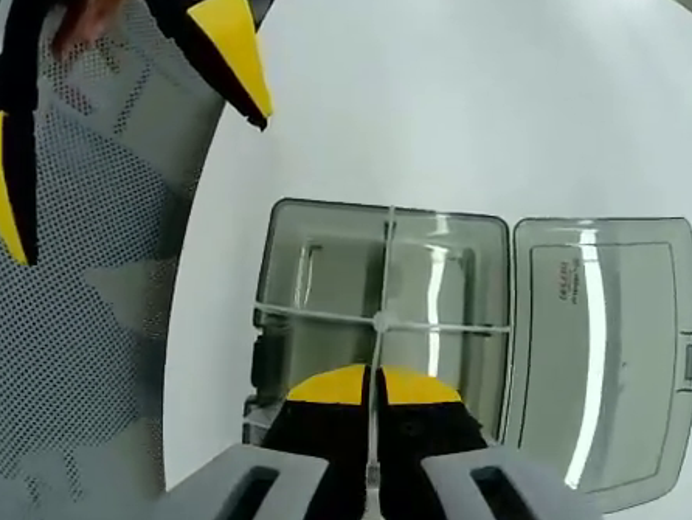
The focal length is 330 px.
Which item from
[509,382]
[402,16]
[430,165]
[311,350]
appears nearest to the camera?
[509,382]

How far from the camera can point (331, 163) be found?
21.2cm

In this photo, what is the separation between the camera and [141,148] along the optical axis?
19.4cm

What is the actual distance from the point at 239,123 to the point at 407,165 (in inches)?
5.18

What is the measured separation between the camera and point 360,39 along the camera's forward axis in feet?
0.785

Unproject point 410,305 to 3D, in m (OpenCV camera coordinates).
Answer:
(0.037, 0.026, 0.185)

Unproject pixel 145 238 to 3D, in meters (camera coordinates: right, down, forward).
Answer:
(-0.148, -0.012, 0.208)

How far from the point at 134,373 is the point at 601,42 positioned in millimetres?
568

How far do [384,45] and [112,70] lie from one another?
221mm

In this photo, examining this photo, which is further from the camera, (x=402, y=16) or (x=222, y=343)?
(x=402, y=16)

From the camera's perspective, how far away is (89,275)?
0.177 metres

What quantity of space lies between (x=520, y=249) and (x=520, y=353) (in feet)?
0.172

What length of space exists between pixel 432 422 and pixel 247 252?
16.0cm

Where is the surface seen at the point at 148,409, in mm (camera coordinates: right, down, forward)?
(-151, 119, 199)

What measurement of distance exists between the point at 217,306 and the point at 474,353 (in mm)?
156

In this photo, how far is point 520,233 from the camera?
0.148m

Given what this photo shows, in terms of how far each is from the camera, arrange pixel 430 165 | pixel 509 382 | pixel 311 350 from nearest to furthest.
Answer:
1. pixel 509 382
2. pixel 311 350
3. pixel 430 165

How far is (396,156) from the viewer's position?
8.25 inches

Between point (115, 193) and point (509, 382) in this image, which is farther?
point (115, 193)

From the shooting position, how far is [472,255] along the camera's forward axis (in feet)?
0.606

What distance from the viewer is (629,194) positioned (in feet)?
0.619

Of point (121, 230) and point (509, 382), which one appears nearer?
point (509, 382)

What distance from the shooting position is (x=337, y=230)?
7.26 inches
